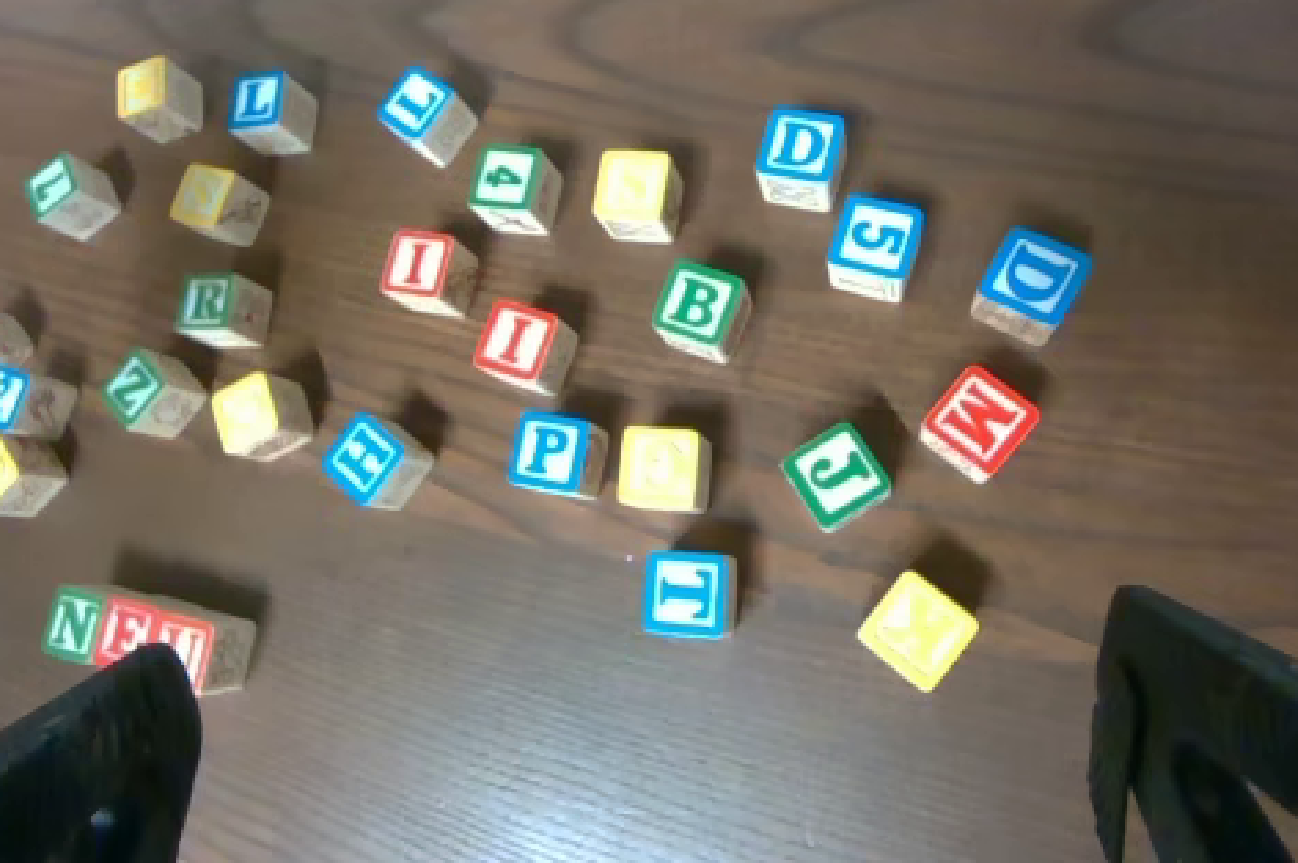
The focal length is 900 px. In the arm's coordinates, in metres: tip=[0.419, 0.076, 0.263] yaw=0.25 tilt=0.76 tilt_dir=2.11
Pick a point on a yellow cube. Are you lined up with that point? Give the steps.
Yellow cube: pixel (666, 463)
Where the gripper would land if it went straight down: (797, 654)
Offset right in the image ≈ -0.045 m
Offset up in the image ≈ 0.070 m
Image right, in the arm's axes = (cos(yaw), sin(yaw)) = (cos(0.25), sin(0.25)) = (0.969, 0.247)
Image up, in the arm's axes = (-sin(yaw), cos(yaw)) = (-0.247, 0.969)
Move = offset right × image right + offset up × image up = -0.045 × (0.969, 0.247) + 0.070 × (-0.247, 0.969) = (-0.061, 0.057) m
Goal = tip + move = (0.419, 0.076) + (-0.061, 0.057) = (0.358, 0.133) m
Distance to move = √((-0.061)² + 0.057²) = 0.083 m
Lined up (within 0.02 m)? 0.083 ≥ 0.02, so no
